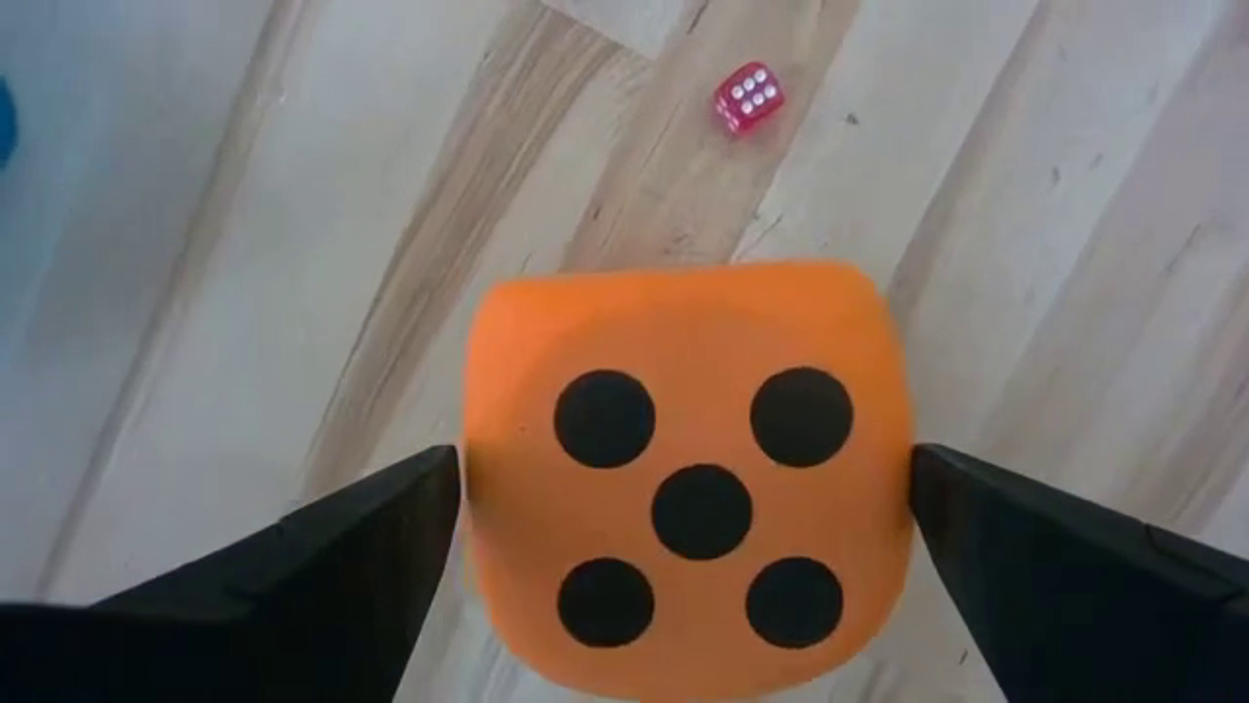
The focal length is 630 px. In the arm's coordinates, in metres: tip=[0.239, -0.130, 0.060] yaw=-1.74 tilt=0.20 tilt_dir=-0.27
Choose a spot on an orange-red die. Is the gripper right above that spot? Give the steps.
Orange-red die: pixel (687, 393)
Spot straight below the gripper: (688, 467)
Error right in the picture ~ -0.001 m
Error up in the picture ~ 0.014 m
Picture right, in the arm's axes = (cos(yaw), sin(yaw)) = (cos(-1.74), sin(-1.74)) = (-0.168, -0.986)
Picture up, in the arm's axes = (-sin(yaw), cos(yaw)) = (0.986, -0.168)
Move = error right * picture right + error up * picture up = -0.001 * (-0.168, -0.986) + 0.014 * (0.986, -0.168) = (0.014, -0.001) m
New position = tip + move = (0.239, -0.130) + (0.014, -0.001) = (0.253, -0.131) m
Distance to move = sqrt(0.014**2 + (-0.001)**2) = 0.014 m
Lined up (within 0.02 m)? 0.014 < 0.02, so yes
